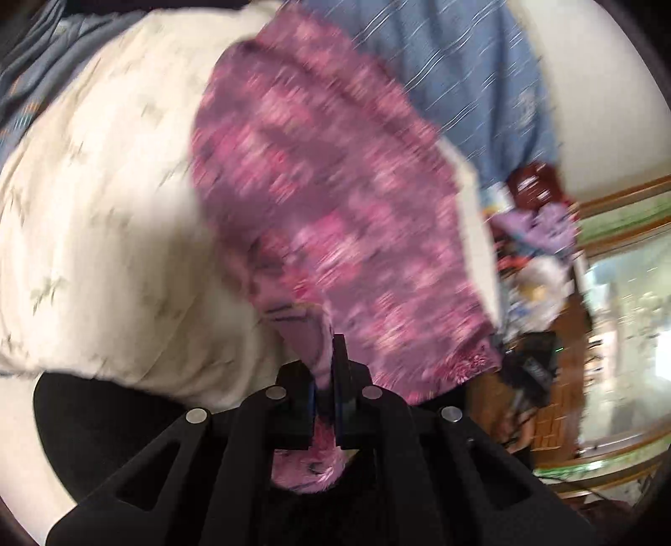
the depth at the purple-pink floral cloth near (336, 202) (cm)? About 21.7 cm
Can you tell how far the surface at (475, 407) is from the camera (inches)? About 13.9 in
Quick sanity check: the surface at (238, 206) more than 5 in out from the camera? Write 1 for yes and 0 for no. 1
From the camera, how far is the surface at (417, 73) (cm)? About 38.1 cm
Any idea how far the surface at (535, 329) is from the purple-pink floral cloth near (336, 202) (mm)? About 758 mm
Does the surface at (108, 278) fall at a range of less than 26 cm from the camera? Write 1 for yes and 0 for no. 1
